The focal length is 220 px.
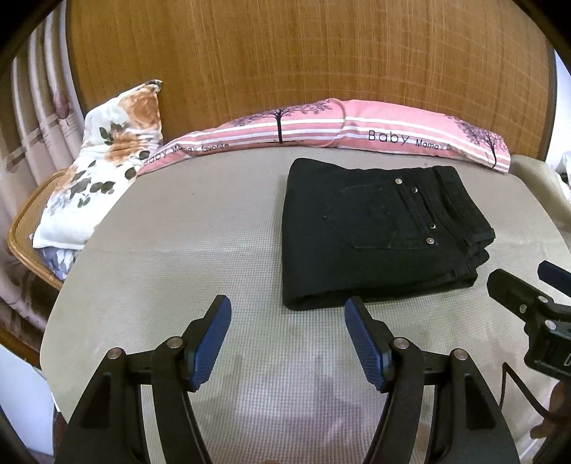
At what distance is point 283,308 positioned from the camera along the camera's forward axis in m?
0.224

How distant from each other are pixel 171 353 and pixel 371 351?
76 mm

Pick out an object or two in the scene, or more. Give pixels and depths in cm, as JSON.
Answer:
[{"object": "floral pillow", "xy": [104, 171], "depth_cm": 47.7}, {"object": "folded black pants", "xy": [375, 232], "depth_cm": 24.6}]

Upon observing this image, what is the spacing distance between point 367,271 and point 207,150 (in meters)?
0.459

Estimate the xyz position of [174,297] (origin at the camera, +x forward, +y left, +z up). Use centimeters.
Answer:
(24.2, 13.9, -7.1)

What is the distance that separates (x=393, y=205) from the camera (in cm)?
26.7

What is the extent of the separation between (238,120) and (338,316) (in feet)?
1.568

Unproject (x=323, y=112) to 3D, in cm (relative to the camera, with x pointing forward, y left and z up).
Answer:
(41.4, -8.1, 27.8)

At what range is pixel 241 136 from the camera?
0.450m

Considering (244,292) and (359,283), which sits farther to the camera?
(244,292)

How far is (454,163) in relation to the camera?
0.408 m

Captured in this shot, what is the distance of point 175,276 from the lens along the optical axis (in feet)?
0.867

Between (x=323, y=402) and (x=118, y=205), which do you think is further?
(x=118, y=205)

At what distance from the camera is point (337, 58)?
0.424m

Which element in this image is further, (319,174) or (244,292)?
(319,174)

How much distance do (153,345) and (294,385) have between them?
0.166 metres

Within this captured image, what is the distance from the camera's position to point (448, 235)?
21.4cm

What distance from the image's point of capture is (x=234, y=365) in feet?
0.609
